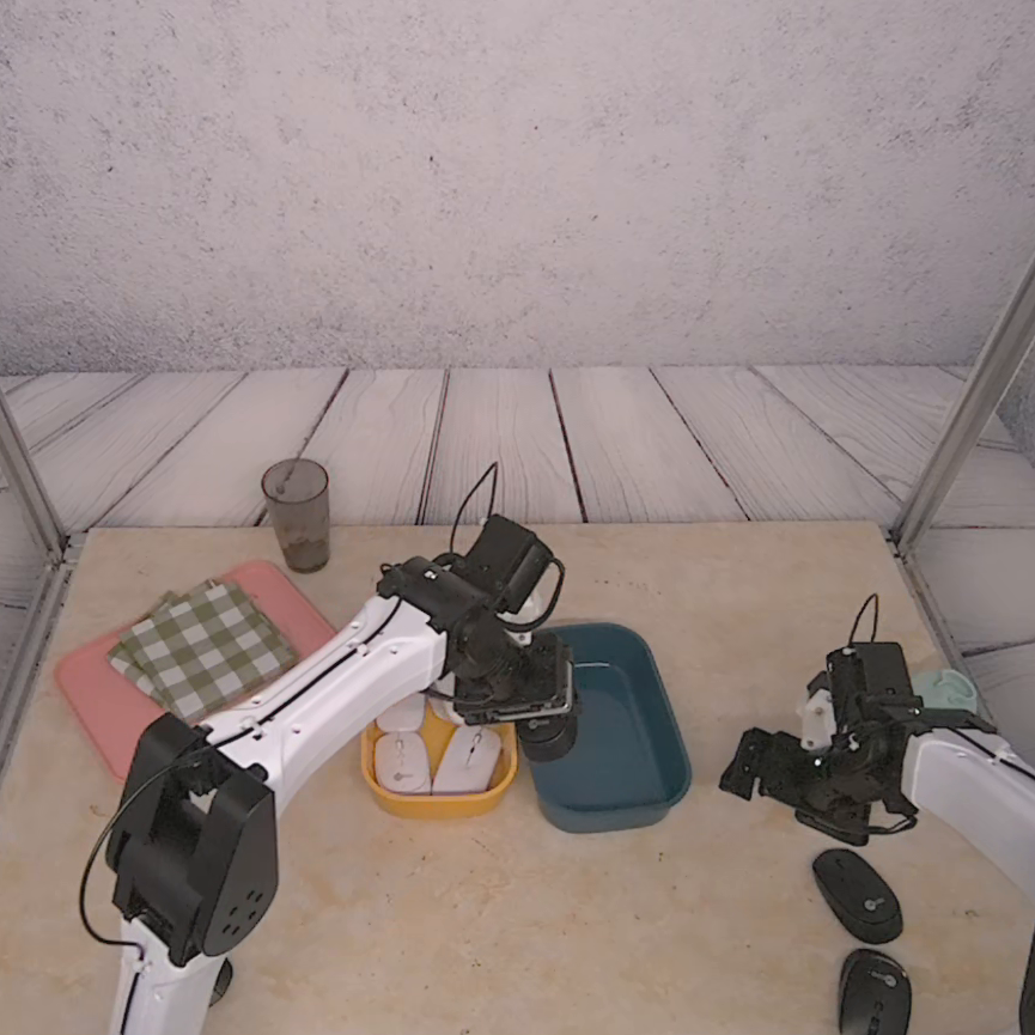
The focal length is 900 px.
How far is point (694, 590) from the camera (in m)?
1.188
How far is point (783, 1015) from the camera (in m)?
0.838
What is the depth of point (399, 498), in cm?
123.1
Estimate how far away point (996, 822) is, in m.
0.557
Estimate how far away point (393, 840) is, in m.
0.952
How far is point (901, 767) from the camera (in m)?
0.654
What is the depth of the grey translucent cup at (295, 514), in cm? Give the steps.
Actual size ≈ 15.0 cm
Edge pixels: (295, 457), (295, 572)
Size in pixels = 572 - 457 = 115 px
Distance from the camera = focal length · actual size / size in pixels = 900 · 15.0 / 115 = 117.4 cm
